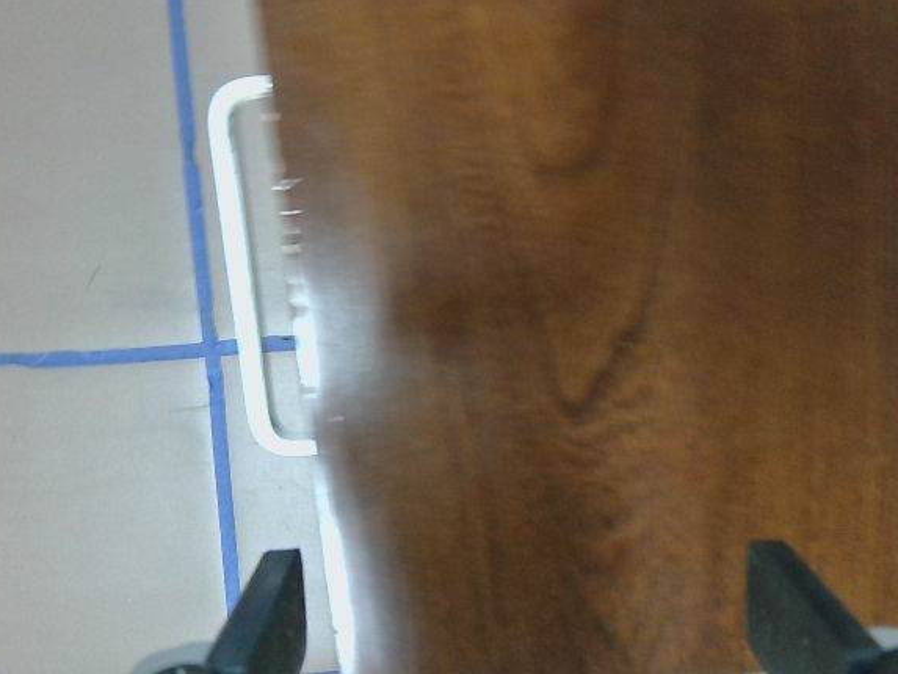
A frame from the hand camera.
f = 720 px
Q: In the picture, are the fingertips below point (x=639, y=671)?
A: no
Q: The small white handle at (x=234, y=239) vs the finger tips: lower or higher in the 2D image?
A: higher
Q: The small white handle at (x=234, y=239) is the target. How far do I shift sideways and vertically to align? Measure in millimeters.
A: 158 mm to the left, 64 mm up
